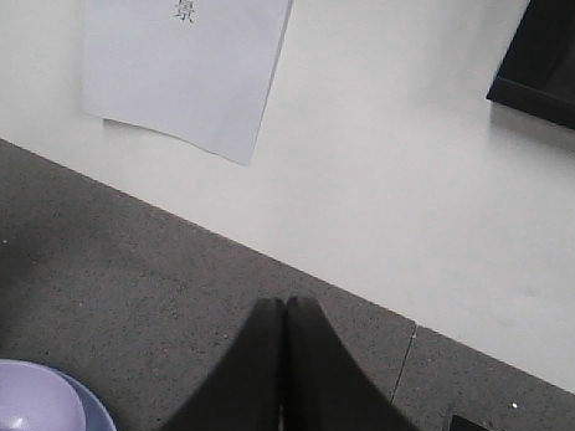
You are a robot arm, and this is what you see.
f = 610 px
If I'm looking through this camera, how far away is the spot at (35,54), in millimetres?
728 millimetres.
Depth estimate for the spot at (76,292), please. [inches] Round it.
25 inches.
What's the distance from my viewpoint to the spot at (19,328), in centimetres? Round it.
60 centimetres.
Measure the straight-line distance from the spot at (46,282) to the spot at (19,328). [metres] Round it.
0.06 metres.
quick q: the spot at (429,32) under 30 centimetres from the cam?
No.
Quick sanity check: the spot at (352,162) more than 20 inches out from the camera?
Yes.
